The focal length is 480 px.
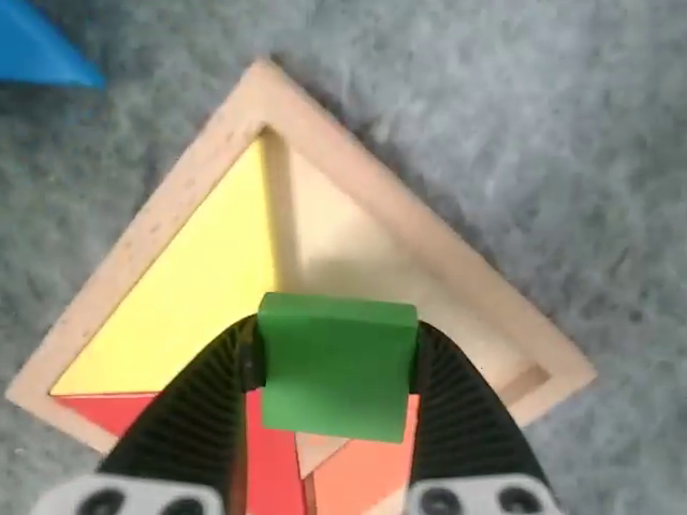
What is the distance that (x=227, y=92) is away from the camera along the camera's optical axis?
0.364 feet

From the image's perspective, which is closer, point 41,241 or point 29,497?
point 41,241

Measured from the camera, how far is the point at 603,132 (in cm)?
11.5

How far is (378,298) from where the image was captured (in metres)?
0.13

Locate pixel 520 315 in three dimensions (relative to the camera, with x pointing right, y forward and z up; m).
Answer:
(0.044, 0.128, -0.015)

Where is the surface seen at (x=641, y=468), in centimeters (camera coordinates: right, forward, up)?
(9.6, 16.3, -7.1)

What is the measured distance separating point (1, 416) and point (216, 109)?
0.12 m

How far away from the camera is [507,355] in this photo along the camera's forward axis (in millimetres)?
141

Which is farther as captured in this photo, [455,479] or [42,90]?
[42,90]

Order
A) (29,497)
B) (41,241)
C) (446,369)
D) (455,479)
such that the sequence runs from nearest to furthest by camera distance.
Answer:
1. (455,479)
2. (446,369)
3. (41,241)
4. (29,497)

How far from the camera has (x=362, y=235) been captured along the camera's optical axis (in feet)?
0.41

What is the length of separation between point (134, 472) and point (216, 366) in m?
0.03

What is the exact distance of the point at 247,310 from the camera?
0.409ft

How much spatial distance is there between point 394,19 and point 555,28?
0.115ft

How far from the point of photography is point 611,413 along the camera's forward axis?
0.501 feet

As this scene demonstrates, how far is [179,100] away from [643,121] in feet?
0.35

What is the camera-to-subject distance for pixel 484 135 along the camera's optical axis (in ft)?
0.38

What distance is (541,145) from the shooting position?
0.381ft

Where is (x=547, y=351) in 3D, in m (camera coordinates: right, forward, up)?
(0.053, 0.132, -0.025)

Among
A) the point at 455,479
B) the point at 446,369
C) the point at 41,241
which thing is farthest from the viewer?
the point at 41,241

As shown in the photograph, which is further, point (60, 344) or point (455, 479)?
point (60, 344)

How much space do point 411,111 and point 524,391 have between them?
0.09 meters

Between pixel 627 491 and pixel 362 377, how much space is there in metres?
0.12
